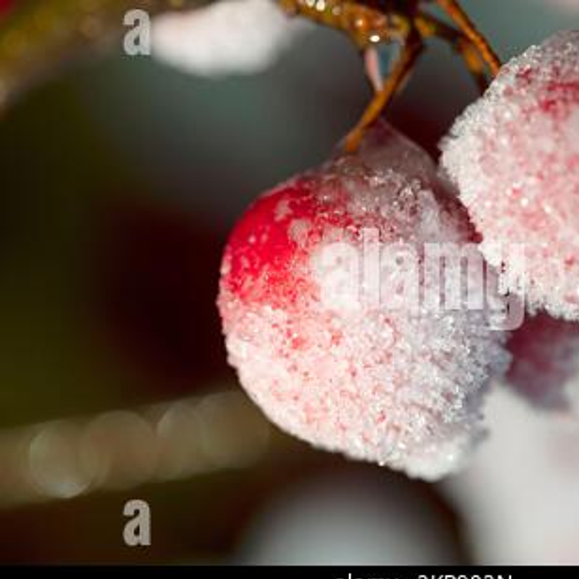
**Question:** Tell me the distance from the viewpoint to the spot at pixel [544, 251]. Report lengths in cm. A rough figure will do.
**Answer:** Roughly 6 cm

**Question:** is the spot at pixel [557, 257] closer than 11 cm to the camera
Reply YES or NO.
**Answer:** YES

**Question:** what depth is the cluster of frozen berries at [540, 236] at
Report lengths in cm. A rough figure will do.
**Answer:** Roughly 6 cm

